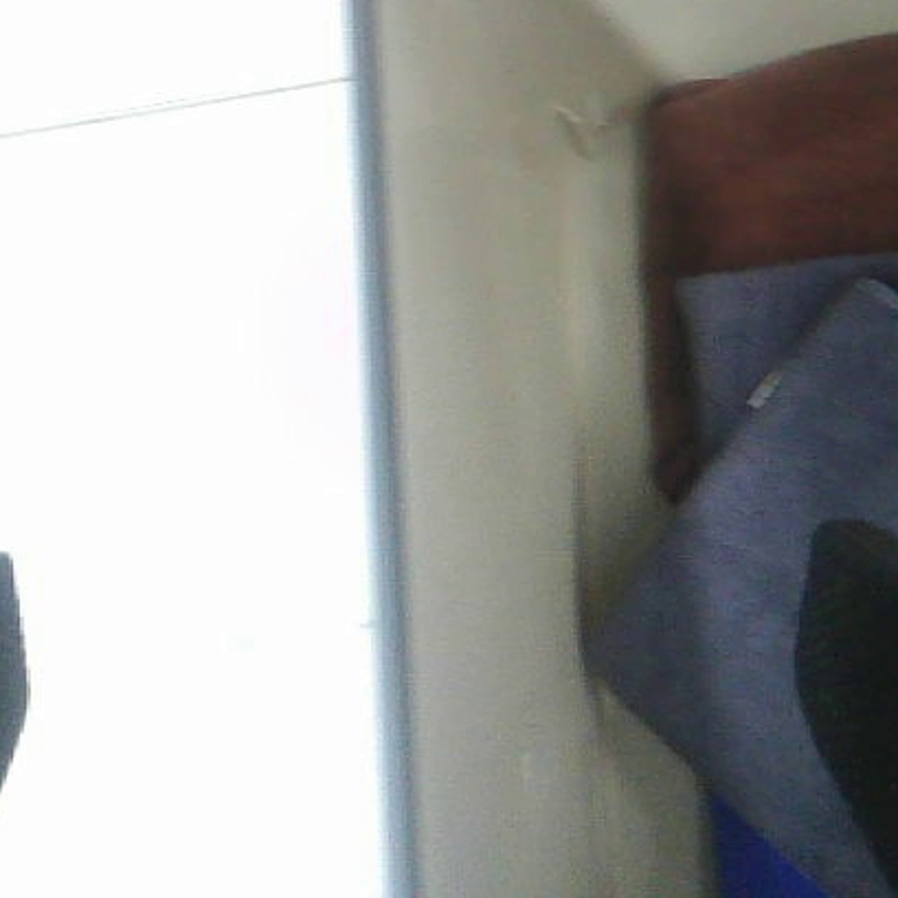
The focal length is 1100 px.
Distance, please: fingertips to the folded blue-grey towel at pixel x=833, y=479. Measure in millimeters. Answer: 251 mm.
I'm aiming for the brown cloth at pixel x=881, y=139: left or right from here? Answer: Right.
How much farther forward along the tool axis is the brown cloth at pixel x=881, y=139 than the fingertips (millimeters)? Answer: 274 mm.
